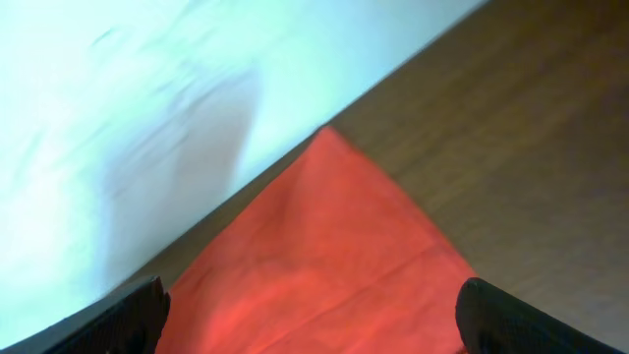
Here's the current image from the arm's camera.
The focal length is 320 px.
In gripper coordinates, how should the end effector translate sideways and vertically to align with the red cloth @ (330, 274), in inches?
0.7 in to the right; 5.5 in down.

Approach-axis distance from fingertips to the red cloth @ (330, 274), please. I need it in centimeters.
16.4 cm.

